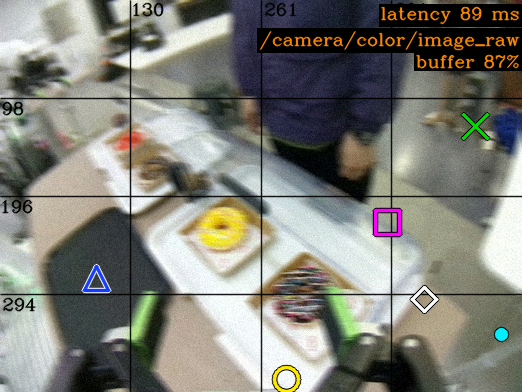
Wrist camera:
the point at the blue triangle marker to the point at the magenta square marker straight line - 59.3 cm
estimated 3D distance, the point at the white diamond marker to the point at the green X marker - 242.2 cm
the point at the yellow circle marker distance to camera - 37.0 cm
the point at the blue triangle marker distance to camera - 54.6 cm
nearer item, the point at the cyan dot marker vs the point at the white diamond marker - the point at the white diamond marker
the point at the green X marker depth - 203.7 cm
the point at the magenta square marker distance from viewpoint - 50.0 cm
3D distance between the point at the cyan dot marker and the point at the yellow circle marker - 133.0 cm
